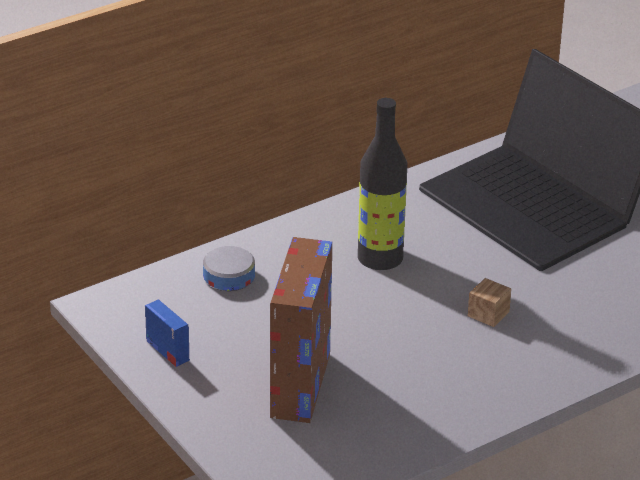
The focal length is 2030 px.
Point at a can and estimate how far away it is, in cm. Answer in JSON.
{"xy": [229, 268], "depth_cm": 327.5}
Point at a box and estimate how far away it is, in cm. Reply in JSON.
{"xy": [300, 329], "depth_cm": 292.1}
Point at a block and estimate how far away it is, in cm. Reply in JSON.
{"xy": [489, 302], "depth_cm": 319.5}
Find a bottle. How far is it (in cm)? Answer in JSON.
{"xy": [382, 195], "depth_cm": 324.7}
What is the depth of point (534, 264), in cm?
334.0
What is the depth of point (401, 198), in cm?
326.8
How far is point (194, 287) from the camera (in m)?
3.290
